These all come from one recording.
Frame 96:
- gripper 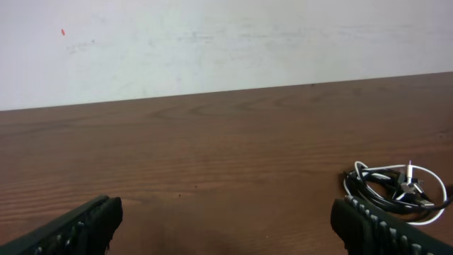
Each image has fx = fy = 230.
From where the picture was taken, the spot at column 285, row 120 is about 49 cm away.
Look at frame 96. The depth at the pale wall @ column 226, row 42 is 55 cm.
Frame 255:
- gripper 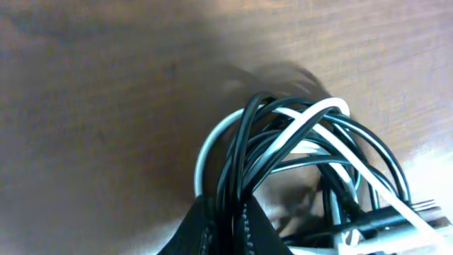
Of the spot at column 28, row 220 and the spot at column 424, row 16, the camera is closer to the spot at column 28, row 220.
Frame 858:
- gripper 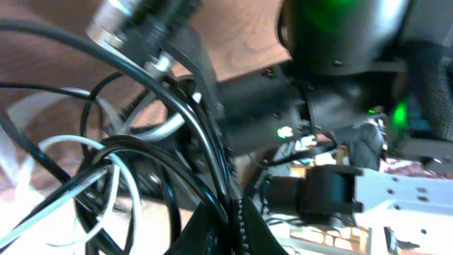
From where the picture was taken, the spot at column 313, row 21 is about 11 cm away.
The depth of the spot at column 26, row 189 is 17 cm.
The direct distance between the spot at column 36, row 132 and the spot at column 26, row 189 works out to 4 cm.
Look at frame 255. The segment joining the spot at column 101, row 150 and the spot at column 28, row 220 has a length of 3 cm.
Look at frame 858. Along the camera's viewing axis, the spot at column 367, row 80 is 13 cm out.
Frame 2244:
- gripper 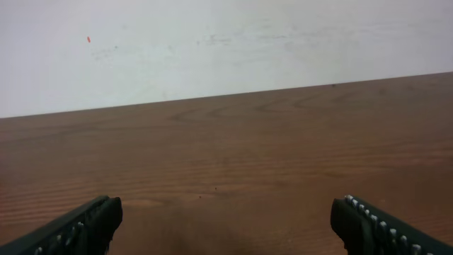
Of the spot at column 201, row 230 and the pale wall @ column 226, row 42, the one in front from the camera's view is the spot at column 201, row 230.
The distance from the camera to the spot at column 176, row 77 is 58 cm.
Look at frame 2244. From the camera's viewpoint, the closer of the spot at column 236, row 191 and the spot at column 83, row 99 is the spot at column 236, row 191.
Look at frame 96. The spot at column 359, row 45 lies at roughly 63 cm from the camera.
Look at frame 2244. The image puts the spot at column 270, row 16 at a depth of 54 cm.
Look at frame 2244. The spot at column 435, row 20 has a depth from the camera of 62 cm.
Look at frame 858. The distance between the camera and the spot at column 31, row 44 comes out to 18 cm.
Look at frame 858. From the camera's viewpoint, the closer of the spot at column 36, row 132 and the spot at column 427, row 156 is the spot at column 427, row 156.
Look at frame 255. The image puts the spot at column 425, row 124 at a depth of 13 cm.
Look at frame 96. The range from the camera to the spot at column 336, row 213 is 10 cm.
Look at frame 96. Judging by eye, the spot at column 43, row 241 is 6 cm from the camera.
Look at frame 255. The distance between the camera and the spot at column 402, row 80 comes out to 12 cm.
